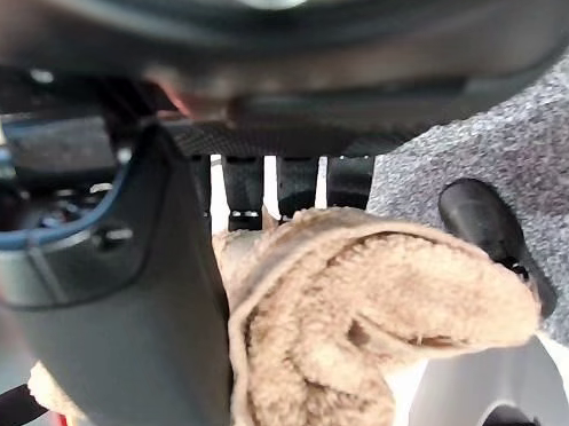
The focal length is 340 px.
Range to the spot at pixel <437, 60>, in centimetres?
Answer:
4.9
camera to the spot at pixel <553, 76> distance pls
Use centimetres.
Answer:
41.9
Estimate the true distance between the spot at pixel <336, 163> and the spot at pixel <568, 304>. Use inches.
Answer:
19.5
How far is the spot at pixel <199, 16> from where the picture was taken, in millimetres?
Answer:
44
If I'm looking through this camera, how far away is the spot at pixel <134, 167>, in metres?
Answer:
0.055
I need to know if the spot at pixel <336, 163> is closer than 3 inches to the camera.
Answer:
No
